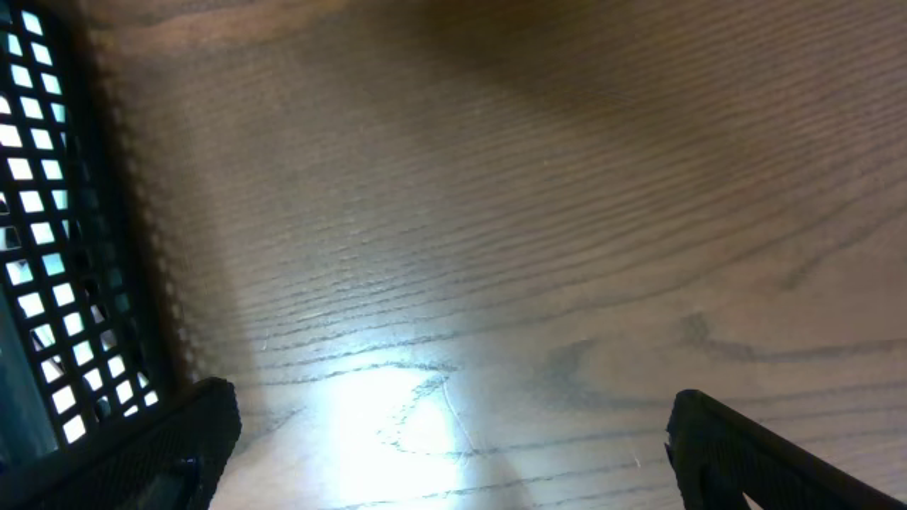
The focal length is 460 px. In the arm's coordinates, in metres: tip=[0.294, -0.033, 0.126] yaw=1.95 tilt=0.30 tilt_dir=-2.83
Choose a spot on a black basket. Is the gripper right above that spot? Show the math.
Black basket: pixel (87, 370)
Going straight down, the gripper lands at: (444, 285)
Error right in the image ≈ -0.142 m
Error up in the image ≈ -0.023 m
Image right, in the arm's axes = (cos(yaw), sin(yaw)) = (cos(1.95), sin(1.95)) = (-0.370, 0.929)
Image up, in the arm's axes = (-sin(yaw), cos(yaw)) = (-0.929, -0.370)
Move = error right × image right + error up × image up = -0.142 × (-0.370, 0.929) + (-0.023) × (-0.929, -0.370) = (0.074, -0.123) m
Goal = tip + move = (0.294, -0.033) + (0.074, -0.123) = (0.368, -0.156) m
Length of the move = √(0.074² + (-0.123)²) = 0.144 m
Lined up (within 0.02 m)? 0.144 ≥ 0.02, so no
